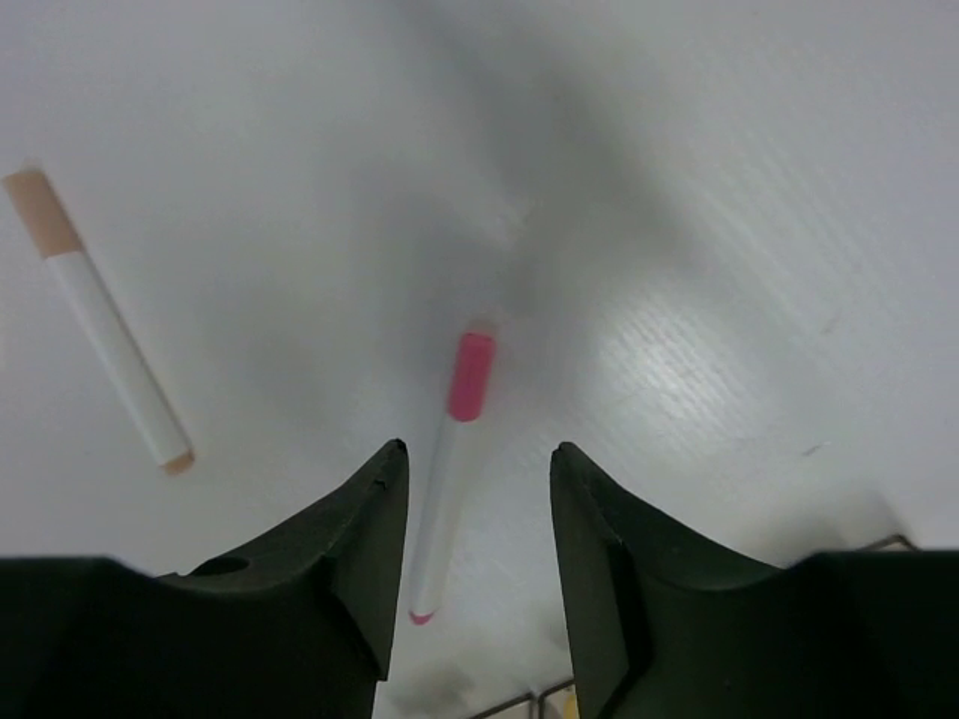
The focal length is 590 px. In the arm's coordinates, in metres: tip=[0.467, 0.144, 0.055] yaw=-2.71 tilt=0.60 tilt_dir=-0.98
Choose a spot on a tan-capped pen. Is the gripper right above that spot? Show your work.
Tan-capped pen: pixel (98, 315)
Spot straight below the gripper: (501, 377)
Gap right in the image ≈ -0.155 m
Gap up in the image ≈ 0.021 m
Image right, in the arm's axes = (cos(yaw), sin(yaw)) = (cos(-2.71), sin(-2.71)) = (-0.908, -0.418)
Image up, in the arm's axes = (-sin(yaw), cos(yaw)) = (0.418, -0.908)
Move = gap right * image right + gap up * image up = -0.155 * (-0.908, -0.418) + 0.021 * (0.418, -0.908) = (0.150, 0.046) m
New position = tip + move = (0.467, 0.144) + (0.150, 0.046) = (0.617, 0.190) m
Distance to move = sqrt(0.150^2 + 0.046^2) = 0.157 m
Lined up (within 0.02 m)? 0.157 >= 0.02, so no
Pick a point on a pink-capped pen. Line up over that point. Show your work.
Pink-capped pen: pixel (445, 495)
Spot straight below the gripper: (501, 377)
Gap right in the image ≈ -0.022 m
Gap up in the image ≈ -0.049 m
Image right, in the arm's axes = (cos(yaw), sin(yaw)) = (cos(-2.71), sin(-2.71)) = (-0.908, -0.418)
Image up, in the arm's axes = (-sin(yaw), cos(yaw)) = (0.418, -0.908)
Move = gap right * image right + gap up * image up = -0.022 * (-0.908, -0.418) + (-0.049) * (0.418, -0.908) = (-0.001, 0.054) m
New position = tip + move = (0.467, 0.144) + (-0.001, 0.054) = (0.466, 0.198) m
Distance to move = sqrt((-0.001)^2 + 0.054^2) = 0.054 m
Lined up already (within 0.02 m)? 0.054 >= 0.02, so no
